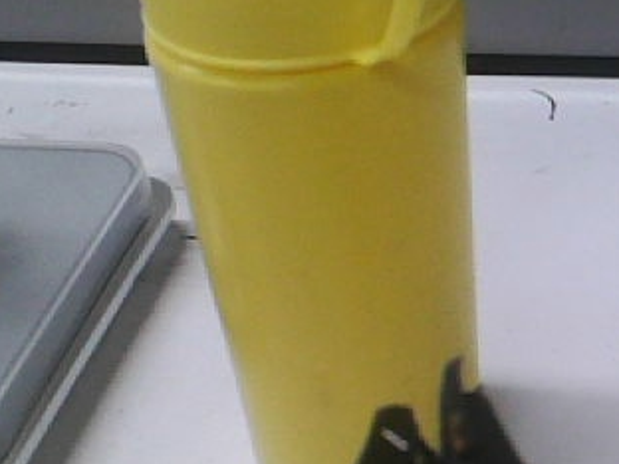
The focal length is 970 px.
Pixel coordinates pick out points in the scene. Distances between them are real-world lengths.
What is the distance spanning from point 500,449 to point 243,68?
3.51 inches

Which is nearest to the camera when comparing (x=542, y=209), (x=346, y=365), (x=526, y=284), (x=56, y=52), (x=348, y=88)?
(x=348, y=88)

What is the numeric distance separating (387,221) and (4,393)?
14.1 cm

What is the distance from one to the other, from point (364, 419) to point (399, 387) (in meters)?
0.012

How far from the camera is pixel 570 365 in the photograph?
300 mm

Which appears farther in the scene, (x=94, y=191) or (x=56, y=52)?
(x=56, y=52)

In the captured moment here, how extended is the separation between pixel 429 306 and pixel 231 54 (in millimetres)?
68

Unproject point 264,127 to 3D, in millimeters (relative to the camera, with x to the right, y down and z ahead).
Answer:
(-8, -18, 171)

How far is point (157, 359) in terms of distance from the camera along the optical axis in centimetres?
32.8

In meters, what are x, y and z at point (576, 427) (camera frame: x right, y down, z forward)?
(0.078, 0.057, 0.281)

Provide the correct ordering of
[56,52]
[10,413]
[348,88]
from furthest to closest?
[56,52] > [10,413] > [348,88]

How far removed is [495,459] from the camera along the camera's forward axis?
0.095 metres

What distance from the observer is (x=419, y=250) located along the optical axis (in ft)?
0.617

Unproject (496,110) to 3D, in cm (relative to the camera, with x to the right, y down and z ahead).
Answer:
(8.3, -5.4, 42.5)

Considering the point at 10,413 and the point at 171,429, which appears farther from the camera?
the point at 171,429

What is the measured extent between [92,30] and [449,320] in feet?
1.125

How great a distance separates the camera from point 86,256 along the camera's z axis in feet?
1.039

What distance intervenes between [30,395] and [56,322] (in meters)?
0.024

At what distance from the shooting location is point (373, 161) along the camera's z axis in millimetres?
173

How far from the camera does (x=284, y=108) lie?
16.7cm

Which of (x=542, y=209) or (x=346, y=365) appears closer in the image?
(x=346, y=365)

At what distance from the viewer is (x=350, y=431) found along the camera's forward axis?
0.721ft

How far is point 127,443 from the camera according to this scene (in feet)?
0.987
